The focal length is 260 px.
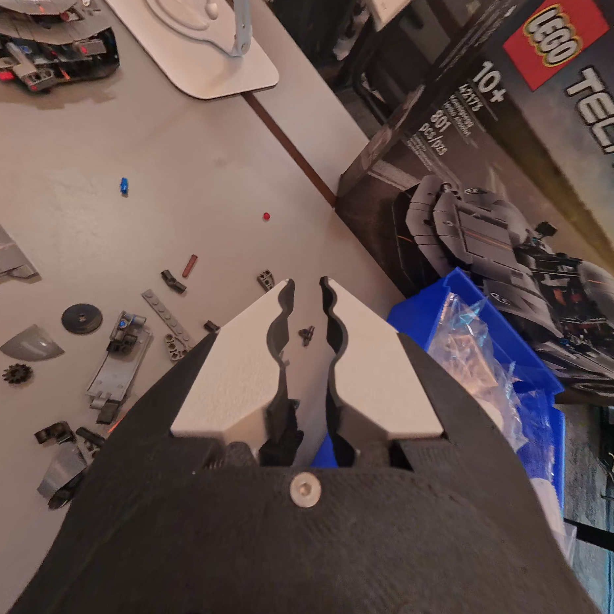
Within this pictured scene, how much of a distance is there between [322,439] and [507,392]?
17.8cm

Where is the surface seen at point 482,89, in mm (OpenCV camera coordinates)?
(137, -170, 206)

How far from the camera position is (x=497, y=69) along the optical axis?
19.5 cm

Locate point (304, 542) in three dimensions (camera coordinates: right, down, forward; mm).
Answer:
(0, 38, 43)

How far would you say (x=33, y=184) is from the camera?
214 millimetres

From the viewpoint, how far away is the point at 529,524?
0.159 ft

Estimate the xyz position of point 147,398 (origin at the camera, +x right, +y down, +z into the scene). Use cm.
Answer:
(-4.3, 2.4, 7.1)

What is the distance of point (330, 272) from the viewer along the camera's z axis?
0.333 m

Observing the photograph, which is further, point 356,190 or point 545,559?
point 356,190

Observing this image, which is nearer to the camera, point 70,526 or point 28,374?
point 70,526

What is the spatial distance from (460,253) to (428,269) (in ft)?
0.143

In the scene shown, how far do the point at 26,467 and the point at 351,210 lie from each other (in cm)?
37.7

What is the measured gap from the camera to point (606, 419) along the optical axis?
6.962 feet

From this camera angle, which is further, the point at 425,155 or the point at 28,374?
the point at 425,155

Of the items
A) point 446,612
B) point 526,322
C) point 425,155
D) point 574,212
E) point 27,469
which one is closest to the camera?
point 446,612

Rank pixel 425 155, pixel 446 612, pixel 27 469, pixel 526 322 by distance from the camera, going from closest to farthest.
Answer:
1. pixel 446 612
2. pixel 27 469
3. pixel 425 155
4. pixel 526 322

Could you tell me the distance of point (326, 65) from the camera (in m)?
1.743

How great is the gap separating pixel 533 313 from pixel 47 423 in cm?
43.9

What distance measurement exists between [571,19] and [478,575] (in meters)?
0.287

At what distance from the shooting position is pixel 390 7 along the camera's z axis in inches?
8.16

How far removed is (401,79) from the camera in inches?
37.16

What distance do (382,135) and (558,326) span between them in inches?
11.11

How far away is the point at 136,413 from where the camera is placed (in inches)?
2.64
